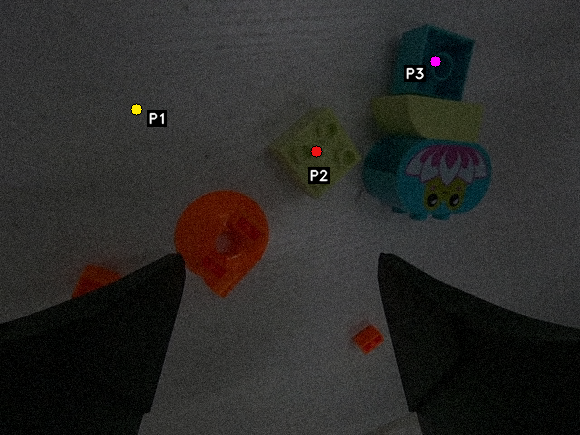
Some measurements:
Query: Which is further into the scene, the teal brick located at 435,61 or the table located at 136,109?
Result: The teal brick
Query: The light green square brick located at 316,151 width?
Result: ~3.2 cm
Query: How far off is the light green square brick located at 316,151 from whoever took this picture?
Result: ~16.8 cm
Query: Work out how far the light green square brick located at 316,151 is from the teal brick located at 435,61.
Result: ~8.0 cm
